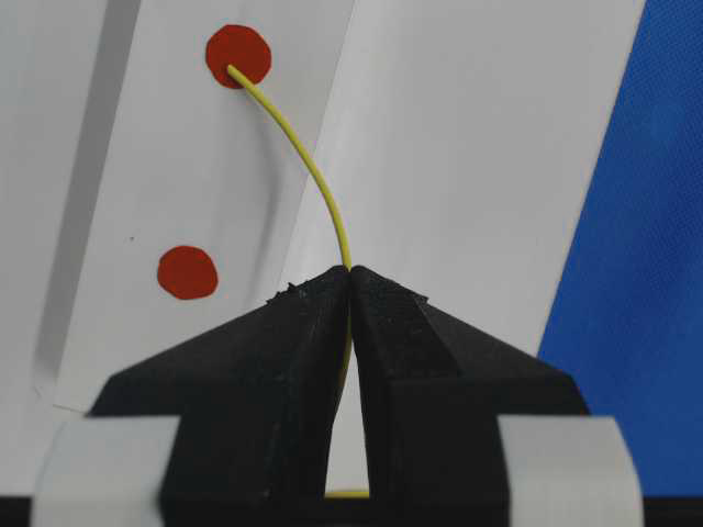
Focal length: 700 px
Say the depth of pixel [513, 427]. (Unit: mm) 69 mm
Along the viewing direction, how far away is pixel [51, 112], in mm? 200 mm
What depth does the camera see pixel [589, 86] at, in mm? 215 mm
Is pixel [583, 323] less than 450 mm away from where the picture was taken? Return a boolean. True
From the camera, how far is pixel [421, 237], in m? 0.220 m
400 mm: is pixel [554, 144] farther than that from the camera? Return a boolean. False
